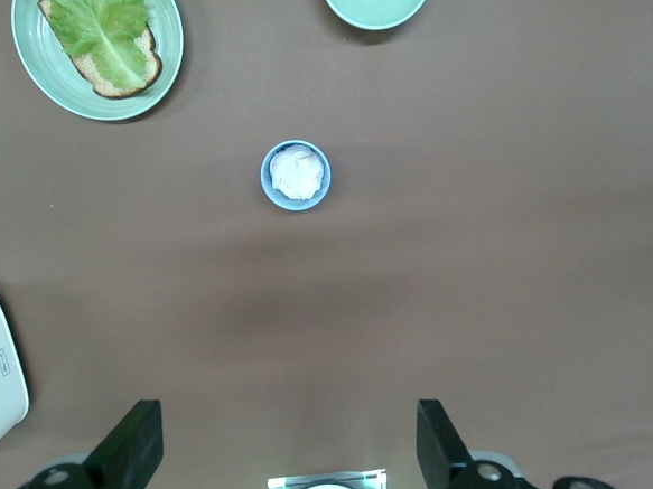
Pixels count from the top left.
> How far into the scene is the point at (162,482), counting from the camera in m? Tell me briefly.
Estimated at 0.701 metres.
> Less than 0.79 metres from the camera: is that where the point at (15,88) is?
yes
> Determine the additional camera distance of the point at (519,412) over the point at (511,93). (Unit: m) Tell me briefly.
I'd say 0.125 metres.
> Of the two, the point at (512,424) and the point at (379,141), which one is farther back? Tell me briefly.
It's the point at (512,424).
